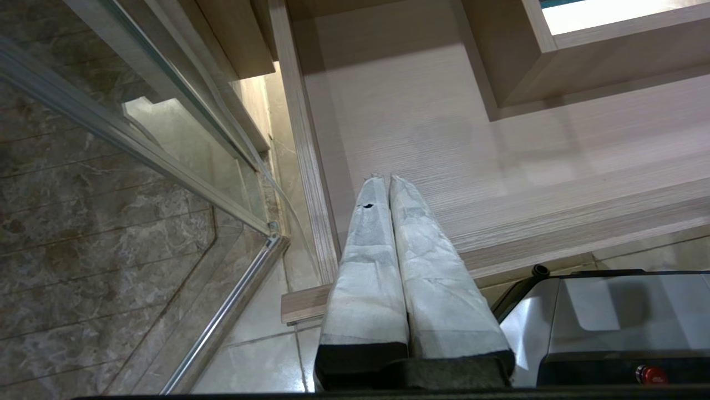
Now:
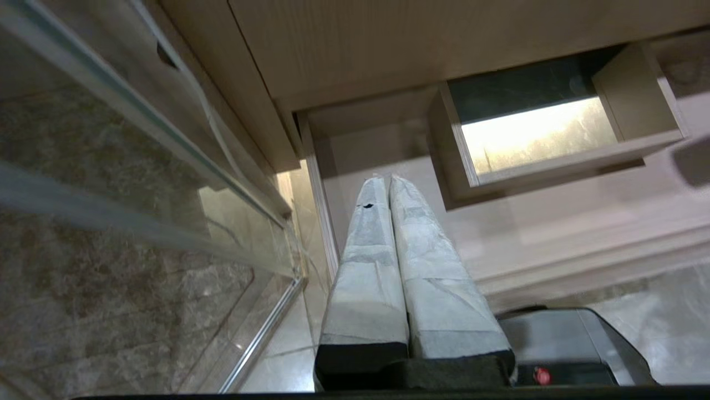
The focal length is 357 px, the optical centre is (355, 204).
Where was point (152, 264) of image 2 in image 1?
[81, 220]
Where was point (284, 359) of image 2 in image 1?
[255, 348]
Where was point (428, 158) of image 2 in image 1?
[460, 45]
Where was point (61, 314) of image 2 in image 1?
out of view
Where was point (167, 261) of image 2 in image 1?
[102, 216]
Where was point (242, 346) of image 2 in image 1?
[195, 330]
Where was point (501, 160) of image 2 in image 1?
hidden
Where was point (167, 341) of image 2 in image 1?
[95, 323]
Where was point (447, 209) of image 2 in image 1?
[491, 118]
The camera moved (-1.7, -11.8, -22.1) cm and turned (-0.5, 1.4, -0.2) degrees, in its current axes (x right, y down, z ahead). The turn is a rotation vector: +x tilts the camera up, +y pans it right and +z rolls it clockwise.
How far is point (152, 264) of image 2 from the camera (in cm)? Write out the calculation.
In image 1: (81, 220)
Lens distortion: small
Without the rotation = (81, 220) rotated by (0.5, -1.4, 0.2) degrees = (67, 216)
Parallax in x = 67 - 152 = -85 px
Pixels from centre = 67 - 355 = -288 px
Depth = (focal length * move right - pixels from centre * move ahead) / parallax = (357 * (-1.7) - (-288) * (-22.1)) / (-85) = (-606.9 - 6364.8) / (-85) = -6971.7 / (-85) = 82.0 cm
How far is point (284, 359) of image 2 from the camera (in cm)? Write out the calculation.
In image 1: (255, 348)
Lens distortion: small
Without the rotation = (255, 348) rotated by (0.5, -1.4, 0.2) degrees = (245, 345)
Parallax in x = 245 - 284 = -39 px
Pixels from centre = 245 - 355 = -110 px
Depth = (focal length * move right - pixels from centre * move ahead) / parallax = (357 * (-1.7) - (-110) * (-22.1)) / (-39) = (-606.9 - 2431) / (-39) = -3037.9 / (-39) = 77.9 cm
